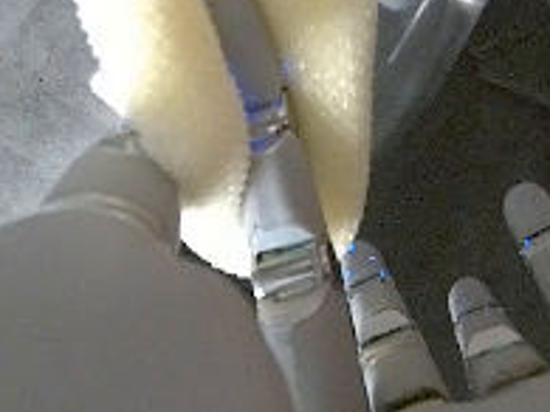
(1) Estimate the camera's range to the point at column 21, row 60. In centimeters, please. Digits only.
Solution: 84.2
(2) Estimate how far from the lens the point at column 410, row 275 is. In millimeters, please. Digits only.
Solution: 565
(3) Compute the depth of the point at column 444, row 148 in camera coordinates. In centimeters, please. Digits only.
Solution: 59.7
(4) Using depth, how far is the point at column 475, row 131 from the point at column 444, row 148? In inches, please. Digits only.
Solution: 1.3
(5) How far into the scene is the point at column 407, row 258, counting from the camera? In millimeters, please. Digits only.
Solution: 574
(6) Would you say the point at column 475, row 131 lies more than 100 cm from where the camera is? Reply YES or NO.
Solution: NO
